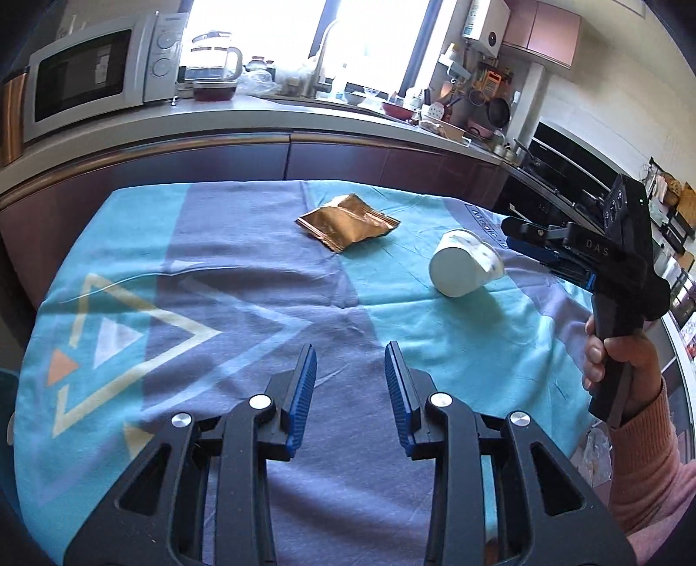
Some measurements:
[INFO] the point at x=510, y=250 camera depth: 40 cm
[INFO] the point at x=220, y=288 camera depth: 19 cm
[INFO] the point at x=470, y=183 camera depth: 126 cm
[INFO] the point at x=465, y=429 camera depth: 6 cm
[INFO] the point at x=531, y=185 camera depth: 124 cm
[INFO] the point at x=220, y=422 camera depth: 7 cm
